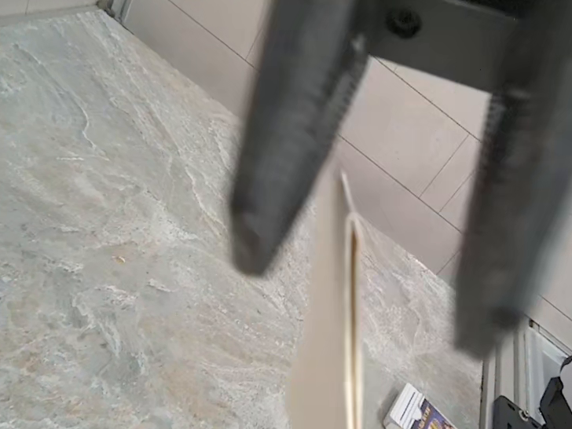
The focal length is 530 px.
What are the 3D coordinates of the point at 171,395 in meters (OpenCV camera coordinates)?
(-0.089, 0.135, 0.433)

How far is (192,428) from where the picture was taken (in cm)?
42.2

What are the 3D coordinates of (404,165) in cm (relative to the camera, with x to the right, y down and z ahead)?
(18.3, -6.9, 79.5)

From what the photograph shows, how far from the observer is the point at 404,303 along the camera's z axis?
0.675 meters

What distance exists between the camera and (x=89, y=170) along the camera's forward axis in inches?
22.15

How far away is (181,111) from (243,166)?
2.246 ft

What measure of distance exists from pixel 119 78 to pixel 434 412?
537 millimetres

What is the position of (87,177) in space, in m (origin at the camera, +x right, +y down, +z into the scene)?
(-0.198, -0.034, 0.552)

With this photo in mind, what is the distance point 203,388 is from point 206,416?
23mm

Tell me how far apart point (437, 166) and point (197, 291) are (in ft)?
1.405

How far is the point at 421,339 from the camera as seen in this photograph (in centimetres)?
64.0

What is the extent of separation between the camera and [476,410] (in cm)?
60.3

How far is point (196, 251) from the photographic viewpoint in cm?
55.7

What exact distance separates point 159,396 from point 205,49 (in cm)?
55.9

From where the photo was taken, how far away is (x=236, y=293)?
1.780 feet

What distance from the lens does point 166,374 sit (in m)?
0.444

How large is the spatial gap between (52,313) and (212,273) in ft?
0.519

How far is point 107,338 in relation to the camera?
44.1 centimetres
